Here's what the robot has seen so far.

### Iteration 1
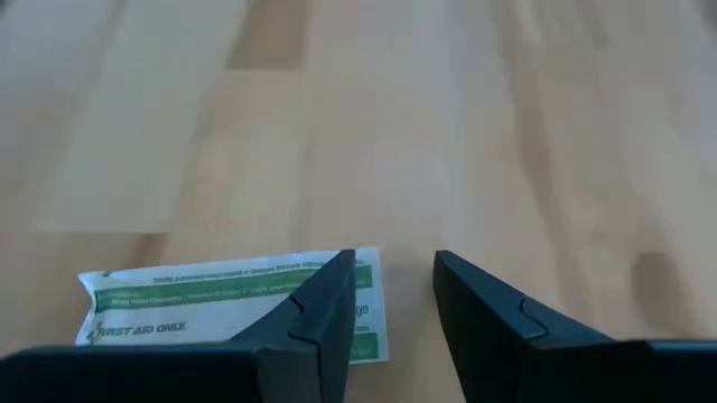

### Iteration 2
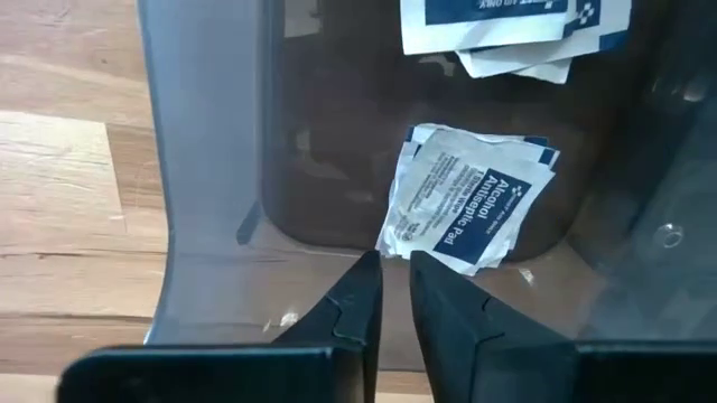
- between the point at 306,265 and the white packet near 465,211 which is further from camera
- the point at 306,265
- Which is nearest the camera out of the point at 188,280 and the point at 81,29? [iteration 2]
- the point at 81,29
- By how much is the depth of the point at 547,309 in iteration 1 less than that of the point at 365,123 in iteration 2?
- 2.2 inches
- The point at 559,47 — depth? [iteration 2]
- about 4.1 inches
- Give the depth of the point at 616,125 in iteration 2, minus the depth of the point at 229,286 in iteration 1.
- 1.1 inches
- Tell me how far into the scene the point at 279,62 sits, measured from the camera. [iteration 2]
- about 4.5 inches
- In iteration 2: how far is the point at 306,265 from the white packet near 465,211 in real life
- about 2.7 inches
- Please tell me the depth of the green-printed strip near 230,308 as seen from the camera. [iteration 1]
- about 3.8 inches
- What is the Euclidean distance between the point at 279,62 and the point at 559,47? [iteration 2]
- about 3.3 inches
